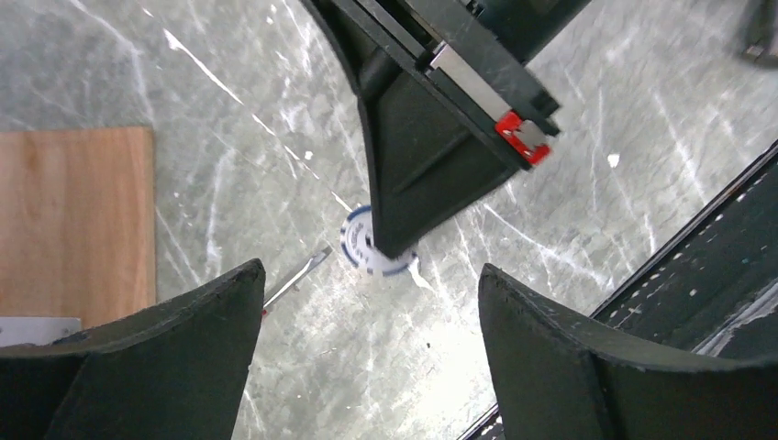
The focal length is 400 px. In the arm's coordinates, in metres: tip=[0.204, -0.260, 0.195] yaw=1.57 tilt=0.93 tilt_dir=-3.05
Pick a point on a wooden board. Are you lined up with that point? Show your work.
Wooden board: at (76, 174)
Spot straight below the gripper: (406, 251)
Gap right in the image ≈ -0.298 m
Gap up in the image ≈ 0.063 m
Image right, in the arm's axes = (cos(yaw), sin(yaw)) = (cos(1.57), sin(1.57)) = (0.001, 1.000)
Image up, in the arm's axes = (-sin(yaw), cos(yaw)) = (-1.000, 0.001)
Move = gap right * image right + gap up * image up = -0.298 * (0.001, 1.000) + 0.063 * (-1.000, 0.001) = (-0.063, -0.298) m
Goal = tip + move = (0.204, -0.260) + (-0.063, -0.298) = (0.141, -0.558) m
Length of the move = sqrt((-0.063)^2 + (-0.298)^2) = 0.305 m
Lined up (within 0.02 m)? 0.305 >= 0.02, so no
